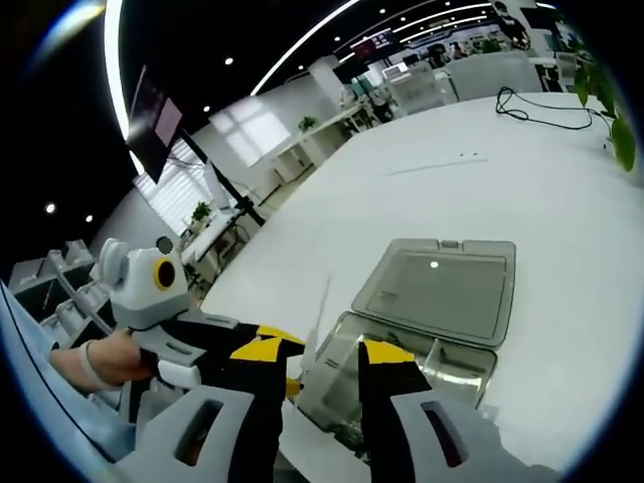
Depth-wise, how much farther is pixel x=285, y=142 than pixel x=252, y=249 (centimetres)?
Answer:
420.7cm
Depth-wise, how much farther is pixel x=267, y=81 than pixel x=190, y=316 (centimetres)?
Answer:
414.9cm
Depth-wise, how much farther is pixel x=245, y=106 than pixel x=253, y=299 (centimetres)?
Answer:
380.0cm
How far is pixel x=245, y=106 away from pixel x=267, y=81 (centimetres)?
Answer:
103.6cm
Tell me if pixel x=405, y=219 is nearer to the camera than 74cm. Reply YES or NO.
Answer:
YES
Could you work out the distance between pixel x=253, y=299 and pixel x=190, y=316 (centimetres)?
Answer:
28.6cm
